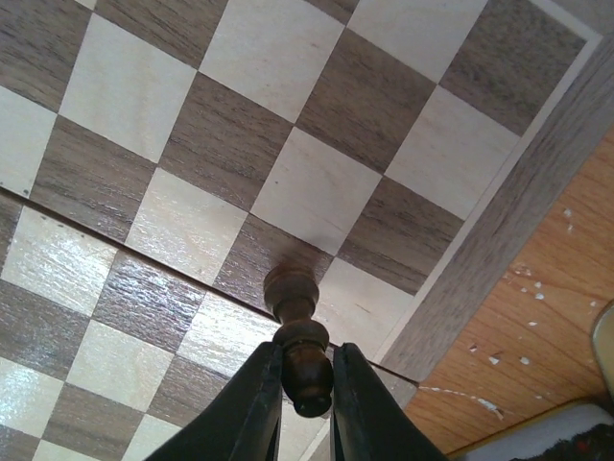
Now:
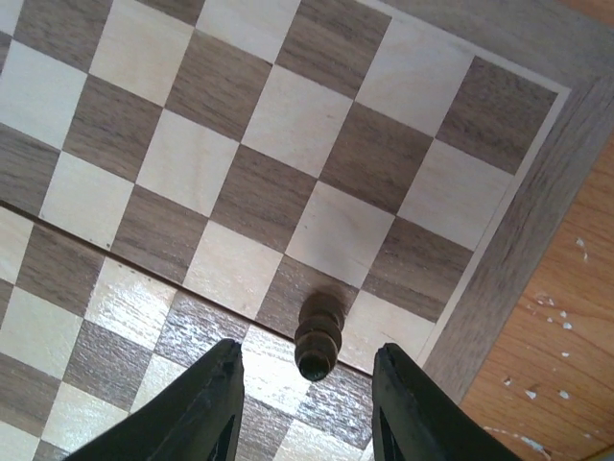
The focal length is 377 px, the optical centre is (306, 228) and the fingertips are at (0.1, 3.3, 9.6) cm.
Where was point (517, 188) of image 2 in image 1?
[522, 152]
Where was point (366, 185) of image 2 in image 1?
[352, 137]
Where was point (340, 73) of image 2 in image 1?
out of view
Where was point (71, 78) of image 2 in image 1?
out of view
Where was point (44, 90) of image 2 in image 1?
out of view
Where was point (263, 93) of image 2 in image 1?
[229, 4]
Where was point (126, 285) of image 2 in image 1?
[53, 241]
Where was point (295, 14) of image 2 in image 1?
out of view
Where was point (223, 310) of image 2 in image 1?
[175, 274]
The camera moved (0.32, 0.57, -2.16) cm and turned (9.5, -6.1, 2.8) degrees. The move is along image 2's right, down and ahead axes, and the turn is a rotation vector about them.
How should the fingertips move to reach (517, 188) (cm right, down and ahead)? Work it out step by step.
In image 1: (522, 152)
Lens distortion: small
Without the rotation = (522, 152) rotated by (-9.5, 6.1, -2.8) degrees = (570, 201)
Disparity in x = 570 − 517 = 53 px
Pixels from centre = 570 − 306 = 264 px
Depth = (focal length × move right − pixels from centre × move ahead) / disparity = (377 × 0.32 − 264 × (-2.16)) / 53 = (120.64 − (-570.24)) / 53 = 690.88 / 53 = 13.0 cm
Right of the camera = (x − centre x) × depth / focal length = (517 − 306) × 13.0 / 377 = 7.3 cm
Down from the camera = (y − centre y) × depth / focal length = (188 − 228) × 13.0 / 377 = -1.4 cm
Offset = (right, down, depth) − fingertips = (7.3, -1.4, 13.0) − (0.1, 3.3, 9.6) = (7.2, -4.7, 3.4) cm
Would closing now pinch that exact spot? no
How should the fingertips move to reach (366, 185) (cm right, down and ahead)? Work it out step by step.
In image 1: (352, 137)
Lens distortion: small
Without the rotation = (352, 137) rotated by (-9.5, 6.1, -2.8) degrees = (389, 197)
Disparity in x = 389 − 366 = 23 px
Pixels from centre = 389 − 306 = 83 px
Depth = (focal length × move right − pixels from centre × move ahead) / disparity = (377 × 0.32 − 83 × (-2.16)) / 23 = (120.64 − (-179.28)) / 23 = 299.92 / 23 = 13.0 cm
Right of the camera = (x − centre x) × depth / focal length = (366 − 306) × 13.0 / 377 = 2.1 cm
Down from the camera = (y − centre y) × depth / focal length = (185 − 228) × 13.0 / 377 = -1.5 cm
Offset = (right, down, depth) − fingertips = (2.1, -1.5, 13.0) − (0.1, 3.3, 9.6) = (2.0, -4.8, 3.4) cm
Would closing now pinch that exact spot? no
